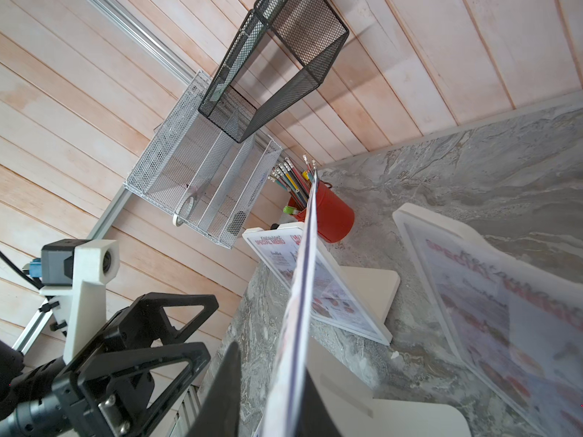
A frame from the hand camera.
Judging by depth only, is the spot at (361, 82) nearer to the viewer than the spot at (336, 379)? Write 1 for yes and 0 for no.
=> 0
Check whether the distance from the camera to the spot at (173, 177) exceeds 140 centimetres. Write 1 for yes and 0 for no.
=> 0
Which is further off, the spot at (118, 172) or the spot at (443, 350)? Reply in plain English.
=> The spot at (118, 172) is further.
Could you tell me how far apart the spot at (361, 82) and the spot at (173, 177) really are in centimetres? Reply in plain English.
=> Estimated: 52.8 centimetres.
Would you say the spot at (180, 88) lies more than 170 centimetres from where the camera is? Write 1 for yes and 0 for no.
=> 0
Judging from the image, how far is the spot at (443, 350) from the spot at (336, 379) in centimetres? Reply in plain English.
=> Looks like 15.7 centimetres.
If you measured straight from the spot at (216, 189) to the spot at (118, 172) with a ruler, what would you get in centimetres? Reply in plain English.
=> I'd say 26.4 centimetres.
